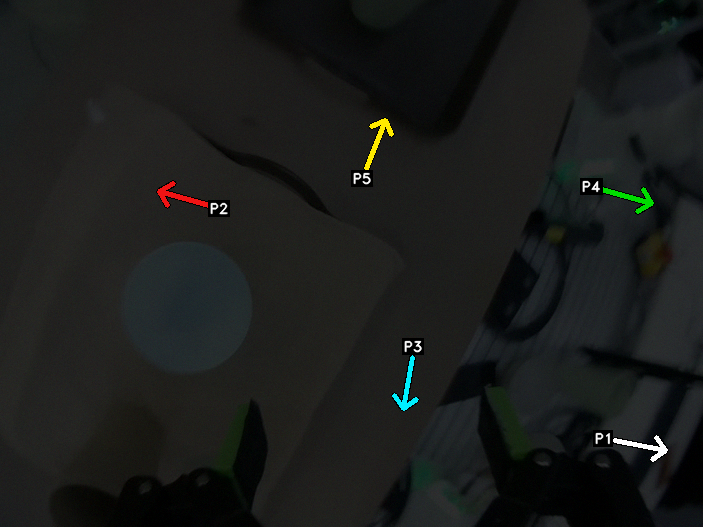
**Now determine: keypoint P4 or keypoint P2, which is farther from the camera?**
Keypoint P4.

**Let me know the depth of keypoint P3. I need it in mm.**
About 453 mm.

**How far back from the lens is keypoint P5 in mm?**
About 427 mm.

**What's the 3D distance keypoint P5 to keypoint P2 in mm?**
About 253 mm.

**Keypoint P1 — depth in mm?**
About 797 mm.

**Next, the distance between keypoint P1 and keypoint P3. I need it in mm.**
About 976 mm.

